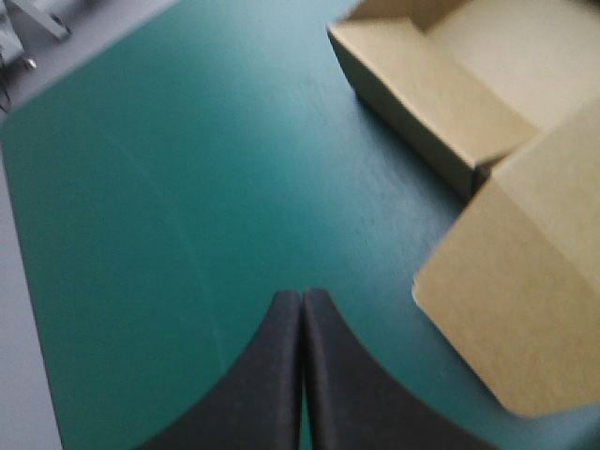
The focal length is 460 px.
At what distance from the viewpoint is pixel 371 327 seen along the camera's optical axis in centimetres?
38.7

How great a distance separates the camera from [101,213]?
0.528 metres

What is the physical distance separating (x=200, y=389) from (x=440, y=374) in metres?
0.210

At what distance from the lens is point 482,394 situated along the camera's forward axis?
0.347 m

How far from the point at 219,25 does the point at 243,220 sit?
0.845ft

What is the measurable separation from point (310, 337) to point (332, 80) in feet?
1.405

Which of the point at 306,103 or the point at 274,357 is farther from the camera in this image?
the point at 306,103

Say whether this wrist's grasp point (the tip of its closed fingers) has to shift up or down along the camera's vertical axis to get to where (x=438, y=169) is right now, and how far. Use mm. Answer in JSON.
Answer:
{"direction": "up", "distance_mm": 59}

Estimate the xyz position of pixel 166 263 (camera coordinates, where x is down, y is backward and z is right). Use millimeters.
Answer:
(64, -476, -133)

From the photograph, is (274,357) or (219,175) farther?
(219,175)

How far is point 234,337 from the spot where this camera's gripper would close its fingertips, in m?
0.324

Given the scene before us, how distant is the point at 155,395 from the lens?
0.432 m

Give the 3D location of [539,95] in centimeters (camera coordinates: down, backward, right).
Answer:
(-9.4, -41.0, 21.3)

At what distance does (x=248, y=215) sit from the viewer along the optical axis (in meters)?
0.464

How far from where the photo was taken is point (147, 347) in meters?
0.451

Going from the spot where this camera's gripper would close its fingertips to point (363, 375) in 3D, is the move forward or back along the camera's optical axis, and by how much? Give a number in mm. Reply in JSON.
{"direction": "back", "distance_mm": 43}

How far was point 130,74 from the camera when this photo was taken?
0.591m

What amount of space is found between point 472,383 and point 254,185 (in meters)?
0.264

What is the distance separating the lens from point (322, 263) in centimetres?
42.0

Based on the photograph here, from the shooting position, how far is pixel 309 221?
439 mm

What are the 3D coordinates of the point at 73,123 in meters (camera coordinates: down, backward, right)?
(-0.100, -0.595, -0.283)

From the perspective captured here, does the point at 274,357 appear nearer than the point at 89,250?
Yes

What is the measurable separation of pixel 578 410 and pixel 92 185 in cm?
51.5

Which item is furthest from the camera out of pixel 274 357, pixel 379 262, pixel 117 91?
pixel 117 91

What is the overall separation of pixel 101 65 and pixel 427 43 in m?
0.421

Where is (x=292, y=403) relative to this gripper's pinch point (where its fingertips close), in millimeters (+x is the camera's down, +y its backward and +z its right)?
(2, 42, -2)

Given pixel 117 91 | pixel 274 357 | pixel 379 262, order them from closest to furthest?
pixel 274 357, pixel 379 262, pixel 117 91
